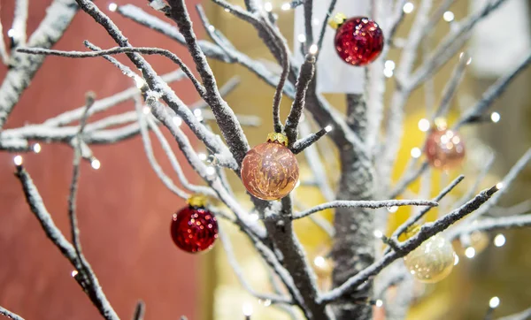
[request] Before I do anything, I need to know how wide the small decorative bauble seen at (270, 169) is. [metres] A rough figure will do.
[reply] It measures about 0.04 metres.
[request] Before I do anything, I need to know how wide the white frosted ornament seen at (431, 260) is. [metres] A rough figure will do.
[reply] It measures about 0.04 metres.
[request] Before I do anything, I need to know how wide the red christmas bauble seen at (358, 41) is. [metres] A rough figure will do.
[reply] It measures about 0.04 metres.
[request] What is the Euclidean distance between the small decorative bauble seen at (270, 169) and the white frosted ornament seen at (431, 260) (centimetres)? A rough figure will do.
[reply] About 20 centimetres apart.
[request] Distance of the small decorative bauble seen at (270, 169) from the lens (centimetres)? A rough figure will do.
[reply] About 48 centimetres from the camera.
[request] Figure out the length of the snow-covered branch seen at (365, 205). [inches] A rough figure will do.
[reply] 4 inches, roughly.
